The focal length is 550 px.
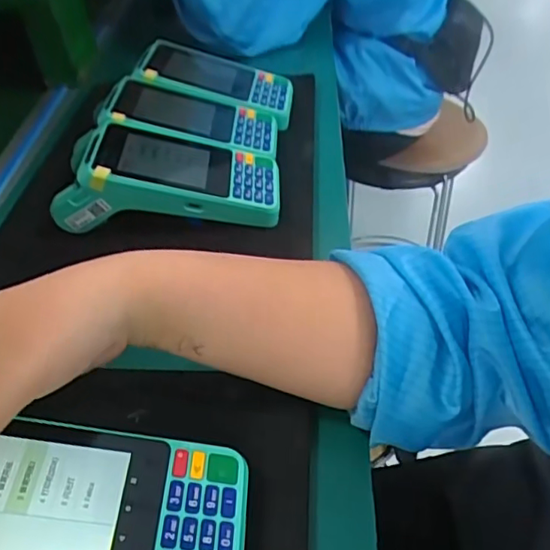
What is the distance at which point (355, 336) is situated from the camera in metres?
0.28

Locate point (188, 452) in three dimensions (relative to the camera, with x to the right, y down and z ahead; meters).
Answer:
(-0.043, 0.088, 0.273)

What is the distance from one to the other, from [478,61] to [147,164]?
810 millimetres

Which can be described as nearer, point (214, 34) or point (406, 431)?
point (406, 431)

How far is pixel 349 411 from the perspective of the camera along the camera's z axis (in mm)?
313

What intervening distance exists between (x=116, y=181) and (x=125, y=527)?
245 millimetres

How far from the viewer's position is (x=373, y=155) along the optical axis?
1.09 m

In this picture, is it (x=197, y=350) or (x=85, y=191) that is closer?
(x=197, y=350)

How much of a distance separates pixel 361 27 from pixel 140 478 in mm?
976

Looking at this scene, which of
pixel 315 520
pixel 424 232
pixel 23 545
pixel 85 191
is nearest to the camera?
pixel 23 545

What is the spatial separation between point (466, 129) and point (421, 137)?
11.3cm

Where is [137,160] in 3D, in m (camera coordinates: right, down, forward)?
(-0.106, -0.088, 0.425)

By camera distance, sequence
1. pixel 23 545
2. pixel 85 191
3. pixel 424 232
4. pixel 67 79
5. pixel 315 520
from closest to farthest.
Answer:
pixel 23 545, pixel 315 520, pixel 85 191, pixel 67 79, pixel 424 232

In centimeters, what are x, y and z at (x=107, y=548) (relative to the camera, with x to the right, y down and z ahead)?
(-7.2, 11.7, 23.6)

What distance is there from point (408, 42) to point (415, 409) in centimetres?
89.2

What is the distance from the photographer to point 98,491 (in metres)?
0.25

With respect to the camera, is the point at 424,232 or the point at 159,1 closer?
the point at 159,1

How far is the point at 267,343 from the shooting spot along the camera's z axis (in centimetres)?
28.2

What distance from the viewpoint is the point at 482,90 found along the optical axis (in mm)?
1118

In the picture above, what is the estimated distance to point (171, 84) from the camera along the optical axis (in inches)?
20.68

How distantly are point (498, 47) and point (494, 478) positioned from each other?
0.97 m

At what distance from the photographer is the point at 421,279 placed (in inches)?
11.84

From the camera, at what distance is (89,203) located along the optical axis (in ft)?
1.36
